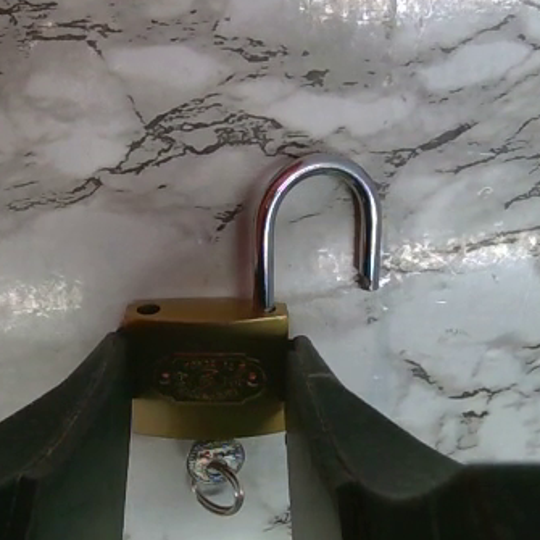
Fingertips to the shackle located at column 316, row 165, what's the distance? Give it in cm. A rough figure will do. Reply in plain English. Straight-line range from the fingertips to the shackle located at column 316, row 165: 5cm.
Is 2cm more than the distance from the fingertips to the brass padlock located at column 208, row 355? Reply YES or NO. YES
